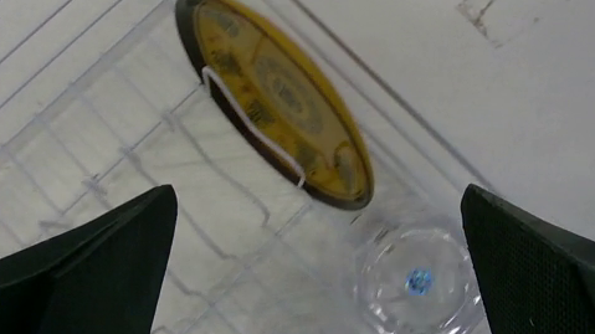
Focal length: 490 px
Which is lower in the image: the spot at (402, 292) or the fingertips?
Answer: the spot at (402, 292)
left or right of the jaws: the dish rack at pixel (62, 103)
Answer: left
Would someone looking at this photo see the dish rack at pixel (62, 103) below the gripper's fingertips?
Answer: no
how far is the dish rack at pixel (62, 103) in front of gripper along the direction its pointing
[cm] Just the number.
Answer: 14.9
